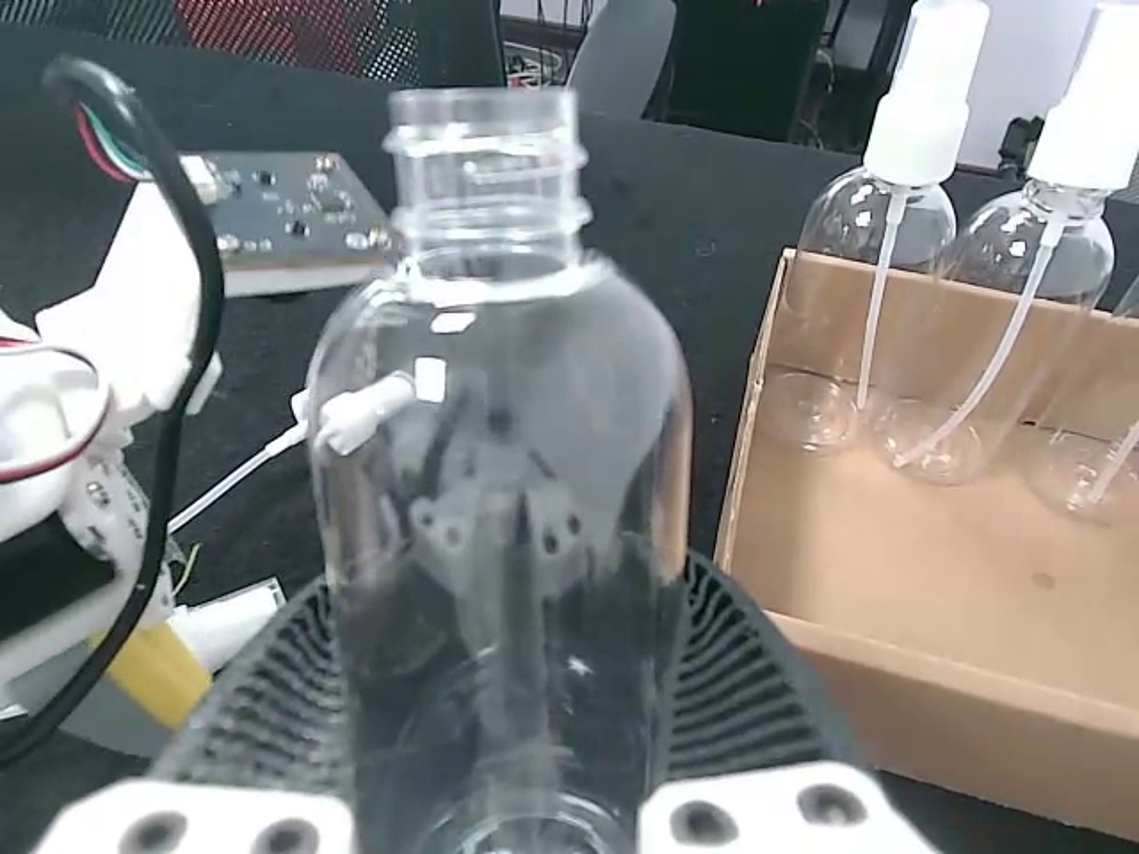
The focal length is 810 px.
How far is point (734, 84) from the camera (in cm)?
151.0
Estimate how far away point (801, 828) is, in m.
0.096
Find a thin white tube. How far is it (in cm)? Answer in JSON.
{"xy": [1054, 230], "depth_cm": 23.8}
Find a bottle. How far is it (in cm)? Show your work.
Location: (883, 214)
Endpoints: (824, 192), (941, 250)
Span in the image = √((941 − 824)² + (250 − 192)²) = 131 px
Physical span ≈ 4.0 cm
Distance from the camera = focal length × physical span ÷ span in the image = 810 × 4.0 ÷ 131 = 24.7 cm
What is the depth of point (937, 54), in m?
0.206
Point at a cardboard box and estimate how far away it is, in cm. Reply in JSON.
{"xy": [963, 618], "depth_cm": 24.4}
